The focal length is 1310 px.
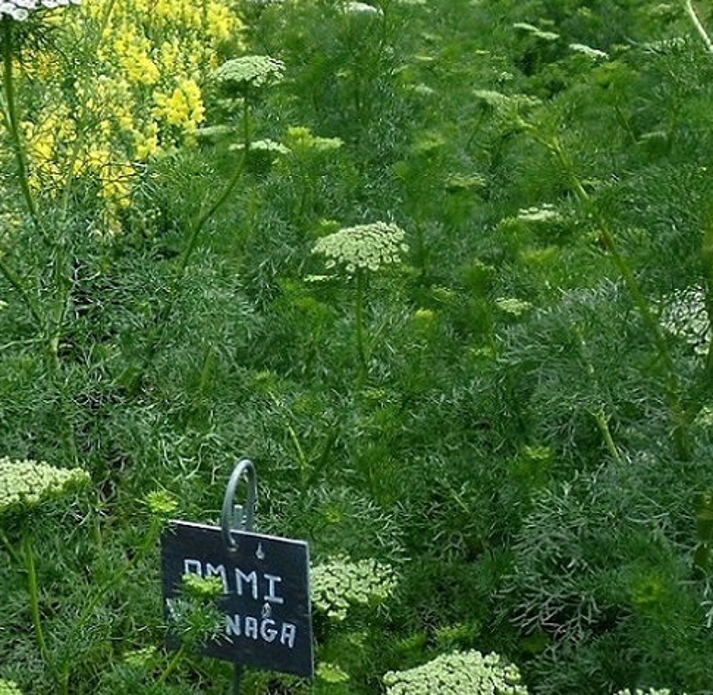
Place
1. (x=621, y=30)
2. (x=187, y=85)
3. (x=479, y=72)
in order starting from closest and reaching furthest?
(x=187, y=85) → (x=479, y=72) → (x=621, y=30)

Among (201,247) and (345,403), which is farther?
(201,247)

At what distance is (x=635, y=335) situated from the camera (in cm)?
258

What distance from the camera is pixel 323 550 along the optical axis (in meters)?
2.60

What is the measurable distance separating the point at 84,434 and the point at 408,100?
240cm

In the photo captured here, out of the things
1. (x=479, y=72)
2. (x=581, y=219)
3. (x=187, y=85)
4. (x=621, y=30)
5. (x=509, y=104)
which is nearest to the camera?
(x=509, y=104)

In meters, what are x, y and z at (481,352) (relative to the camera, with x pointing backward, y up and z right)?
(-3.00, -0.01, 0.29)

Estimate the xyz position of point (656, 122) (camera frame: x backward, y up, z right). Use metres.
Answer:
(-4.98, 0.86, 1.15)

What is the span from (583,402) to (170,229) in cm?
202

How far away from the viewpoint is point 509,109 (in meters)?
2.47

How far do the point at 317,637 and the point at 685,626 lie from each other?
823 mm

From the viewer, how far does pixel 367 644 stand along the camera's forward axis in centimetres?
256

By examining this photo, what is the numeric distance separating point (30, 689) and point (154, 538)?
46 cm

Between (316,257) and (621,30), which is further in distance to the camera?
(621,30)

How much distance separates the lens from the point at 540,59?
663 cm

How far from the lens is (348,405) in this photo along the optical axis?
9.57ft

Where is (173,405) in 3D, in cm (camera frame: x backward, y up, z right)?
(-312, -14, -43)

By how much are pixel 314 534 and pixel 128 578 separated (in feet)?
1.29

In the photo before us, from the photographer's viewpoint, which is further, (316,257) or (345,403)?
(316,257)

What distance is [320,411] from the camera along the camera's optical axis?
2881 mm

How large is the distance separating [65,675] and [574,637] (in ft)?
3.28

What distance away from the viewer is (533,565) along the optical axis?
2.49 m

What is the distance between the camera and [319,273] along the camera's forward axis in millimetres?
3880
